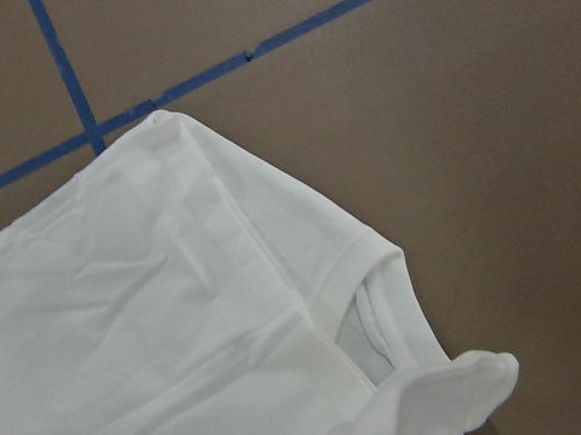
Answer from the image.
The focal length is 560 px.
Distance of the spot at x=347, y=415 from camera < 60 centimetres?
[A] No
[B] Yes
Answer: [B]
Is distance camera to the spot at x=364, y=327 smaller than 20 centimetres?
[A] Yes
[B] No
Answer: [B]
What's the z-distance of the spot at x=558, y=38 from the camera?
[A] 39 centimetres
[B] 63 centimetres
Answer: [A]
depth of the spot at x=340, y=360
[A] 35 centimetres
[B] 111 centimetres
[C] 19 centimetres
[D] 62 centimetres
Answer: [A]
I want to know how far the spot at x=104, y=365 is from the camera.
[A] 36 centimetres
[B] 79 centimetres
Answer: [A]
what depth is the spot at x=519, y=127 at
[A] 37 centimetres
[B] 80 centimetres
Answer: [A]
